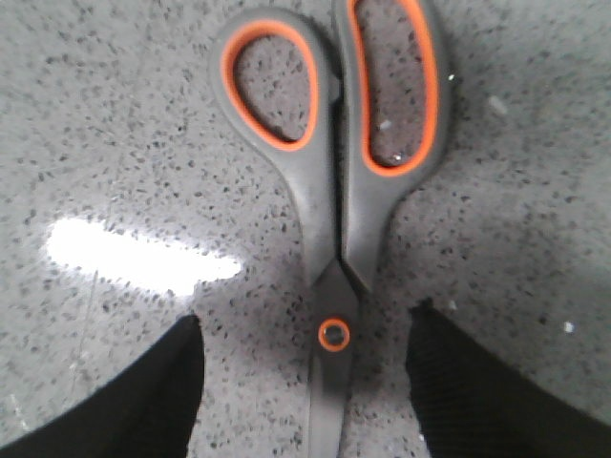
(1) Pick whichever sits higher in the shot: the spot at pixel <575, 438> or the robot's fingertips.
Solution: the robot's fingertips
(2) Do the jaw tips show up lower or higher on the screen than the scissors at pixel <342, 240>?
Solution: lower
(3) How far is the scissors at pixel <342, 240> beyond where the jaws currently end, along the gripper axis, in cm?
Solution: 4.5 centimetres
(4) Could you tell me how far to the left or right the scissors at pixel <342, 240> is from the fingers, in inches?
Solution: right by 0.4 inches
